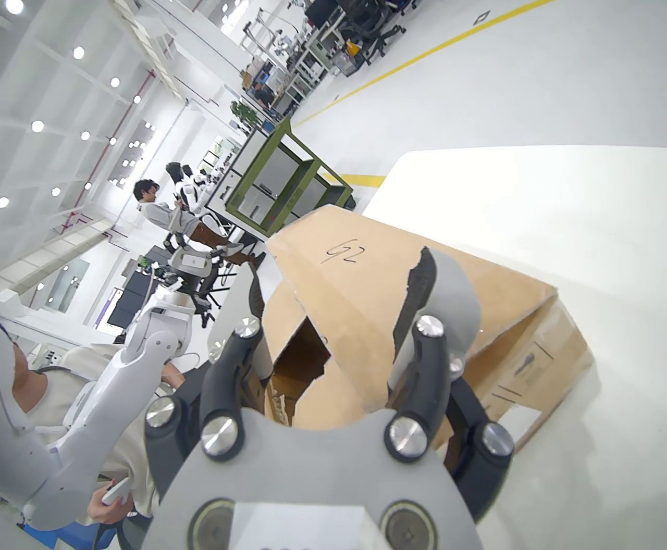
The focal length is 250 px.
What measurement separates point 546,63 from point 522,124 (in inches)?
16.24

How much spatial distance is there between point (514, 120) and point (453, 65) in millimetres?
1064

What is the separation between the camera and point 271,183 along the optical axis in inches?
76.20

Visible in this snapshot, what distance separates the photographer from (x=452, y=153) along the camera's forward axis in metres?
0.456

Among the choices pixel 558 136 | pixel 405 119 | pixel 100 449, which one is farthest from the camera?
pixel 405 119

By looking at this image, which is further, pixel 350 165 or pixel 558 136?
pixel 350 165

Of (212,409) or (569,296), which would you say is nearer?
(212,409)

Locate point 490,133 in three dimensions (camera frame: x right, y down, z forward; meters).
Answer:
(0.872, -0.681, 1.200)

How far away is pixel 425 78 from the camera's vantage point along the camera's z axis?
2.032 meters

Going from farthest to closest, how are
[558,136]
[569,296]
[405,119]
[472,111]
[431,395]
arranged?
[405,119], [472,111], [558,136], [569,296], [431,395]

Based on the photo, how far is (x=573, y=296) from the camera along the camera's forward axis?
0.228 m

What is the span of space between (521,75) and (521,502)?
1823mm

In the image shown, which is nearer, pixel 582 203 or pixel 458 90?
pixel 582 203

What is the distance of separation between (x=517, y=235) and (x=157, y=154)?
7544mm

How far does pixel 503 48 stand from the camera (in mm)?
1403

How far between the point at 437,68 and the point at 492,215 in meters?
2.380

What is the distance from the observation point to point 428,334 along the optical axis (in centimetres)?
8.4

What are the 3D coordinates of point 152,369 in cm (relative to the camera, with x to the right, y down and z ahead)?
(-29.8, 18.3, 43.7)

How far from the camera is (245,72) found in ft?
17.098

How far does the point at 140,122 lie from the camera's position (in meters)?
5.739

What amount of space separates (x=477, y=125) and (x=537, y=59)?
1.463 feet

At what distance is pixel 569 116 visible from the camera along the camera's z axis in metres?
0.893

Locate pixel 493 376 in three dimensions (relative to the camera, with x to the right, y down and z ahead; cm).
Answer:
(11.3, 7.2, 15.5)
